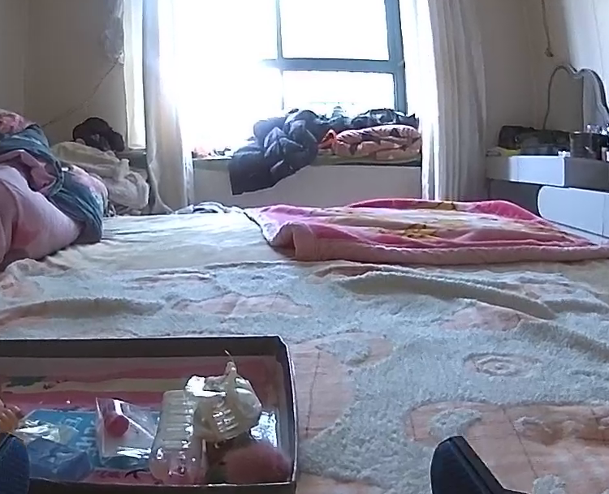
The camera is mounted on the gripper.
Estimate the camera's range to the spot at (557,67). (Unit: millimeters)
About 2692 millimeters from the camera.

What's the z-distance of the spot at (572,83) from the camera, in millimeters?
2670 millimeters, roughly.

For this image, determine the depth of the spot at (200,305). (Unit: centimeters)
Close to 64.7 centimeters.

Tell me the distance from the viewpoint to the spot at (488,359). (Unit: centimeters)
It's roughly 45.3 centimeters from the lens.

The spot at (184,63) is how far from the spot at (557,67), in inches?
My estimate is 89.7 inches.

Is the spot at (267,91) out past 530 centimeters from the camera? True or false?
False

